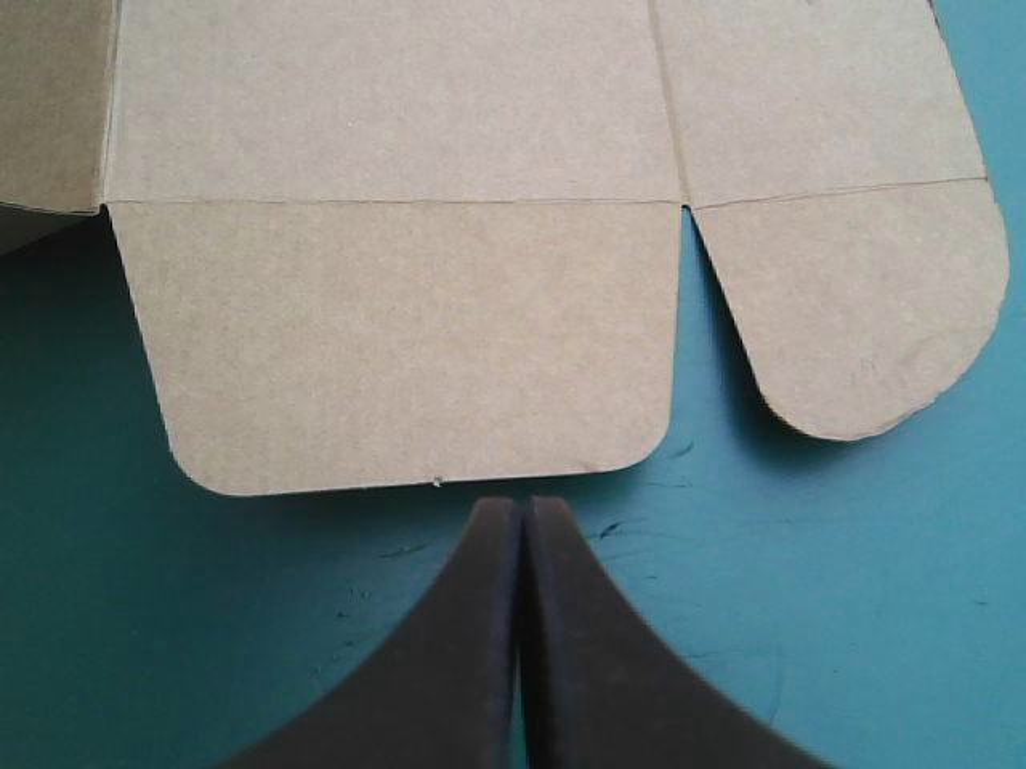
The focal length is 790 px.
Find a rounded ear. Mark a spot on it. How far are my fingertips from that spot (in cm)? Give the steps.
Where the fingertips would meet: at (520, 555), depth: about 12.2 cm
Rounded ear: at (866, 305), depth: about 25.1 cm
Ahead = object depth - fingertip depth = 25.1 - 12.2 = 12.9 cm
Right of the fingertips: about 11.0 cm
Down from the fingertips: about -4.5 cm
Total distance = sqrt(ahead^2 + right^2 + down^2) = sqrt(12.9^2 + 11.0^2 + (-4.5)^2) = 17.5 cm
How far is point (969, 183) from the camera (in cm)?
26.5
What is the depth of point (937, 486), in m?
0.233
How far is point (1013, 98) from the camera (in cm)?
27.7
